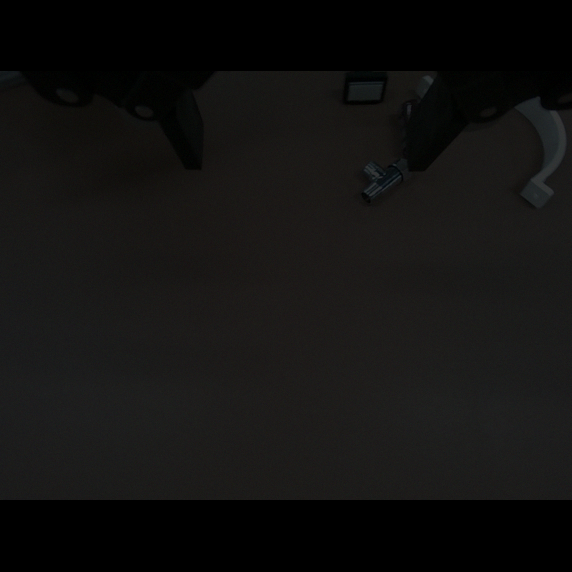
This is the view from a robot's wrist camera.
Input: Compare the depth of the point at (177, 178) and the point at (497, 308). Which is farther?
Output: the point at (177, 178)
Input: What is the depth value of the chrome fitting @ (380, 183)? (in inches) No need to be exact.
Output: approx. 15 inches
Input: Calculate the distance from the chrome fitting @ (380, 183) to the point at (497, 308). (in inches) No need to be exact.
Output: approx. 7 inches
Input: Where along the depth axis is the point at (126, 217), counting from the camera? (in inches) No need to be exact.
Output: approx. 16 inches
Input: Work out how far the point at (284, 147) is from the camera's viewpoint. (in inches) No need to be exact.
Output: approx. 16 inches
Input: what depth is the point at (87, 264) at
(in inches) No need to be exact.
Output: approx. 15 inches
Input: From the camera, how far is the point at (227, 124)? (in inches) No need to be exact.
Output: approx. 17 inches
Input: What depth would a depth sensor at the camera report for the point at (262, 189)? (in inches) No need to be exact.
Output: approx. 16 inches
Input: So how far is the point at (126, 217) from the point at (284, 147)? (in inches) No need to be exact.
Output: approx. 8 inches
